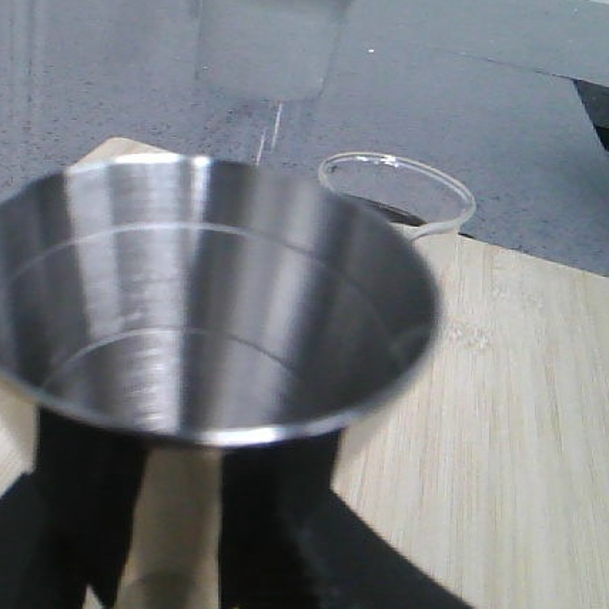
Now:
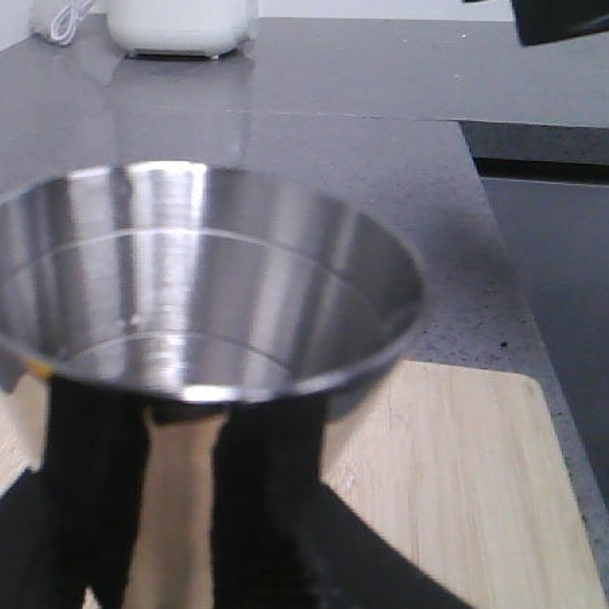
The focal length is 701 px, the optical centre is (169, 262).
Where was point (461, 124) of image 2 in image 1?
[575, 83]
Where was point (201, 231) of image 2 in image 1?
moved
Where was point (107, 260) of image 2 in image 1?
moved
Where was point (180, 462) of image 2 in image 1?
moved
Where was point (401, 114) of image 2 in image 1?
[513, 62]
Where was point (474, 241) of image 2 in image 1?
[592, 182]
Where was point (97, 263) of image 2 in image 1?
moved
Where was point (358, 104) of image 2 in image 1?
[468, 46]
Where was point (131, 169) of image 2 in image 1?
moved
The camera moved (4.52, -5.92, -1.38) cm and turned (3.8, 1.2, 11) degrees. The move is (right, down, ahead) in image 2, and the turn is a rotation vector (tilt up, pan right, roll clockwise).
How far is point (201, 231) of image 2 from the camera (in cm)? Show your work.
Same point in image 1: it moved, so can't triangulate
Depth ~ 12.2 cm
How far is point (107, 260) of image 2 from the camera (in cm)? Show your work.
Same point in image 1: it moved, so can't triangulate
Depth ~ 12.0 cm
